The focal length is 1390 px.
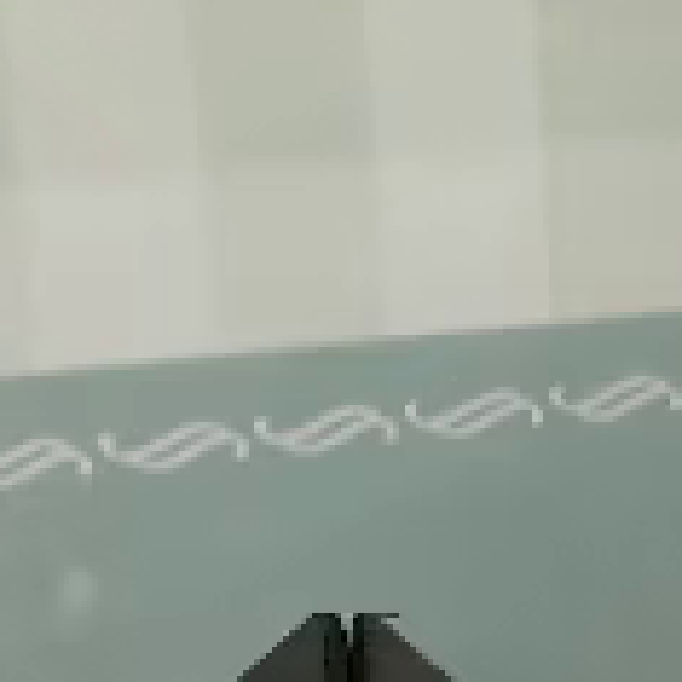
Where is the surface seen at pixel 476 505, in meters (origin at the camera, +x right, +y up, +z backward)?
(0.032, -0.038, -0.322)

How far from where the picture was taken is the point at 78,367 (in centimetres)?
30.8

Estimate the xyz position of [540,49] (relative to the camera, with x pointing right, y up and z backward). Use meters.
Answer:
(0.045, 0.066, -0.322)

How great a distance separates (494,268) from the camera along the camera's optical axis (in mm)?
322

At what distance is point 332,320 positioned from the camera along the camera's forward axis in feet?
1.04

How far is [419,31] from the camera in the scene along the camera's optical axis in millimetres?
317

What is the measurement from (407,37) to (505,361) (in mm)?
76

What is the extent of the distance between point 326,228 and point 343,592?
83mm

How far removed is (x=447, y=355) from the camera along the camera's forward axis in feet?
1.05

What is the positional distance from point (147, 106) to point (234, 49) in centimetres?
2.3

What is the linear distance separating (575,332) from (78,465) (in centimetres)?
11.8

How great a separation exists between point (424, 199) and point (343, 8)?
0.04 metres

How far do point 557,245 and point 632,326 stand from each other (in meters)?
0.03

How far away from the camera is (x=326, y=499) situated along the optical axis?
31.7 centimetres

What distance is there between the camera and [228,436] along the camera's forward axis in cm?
31.3

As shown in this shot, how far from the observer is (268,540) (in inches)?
12.40

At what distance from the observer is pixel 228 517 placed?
12.34 inches

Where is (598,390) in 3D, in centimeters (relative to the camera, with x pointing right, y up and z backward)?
(6.1, -1.2, -32.7)
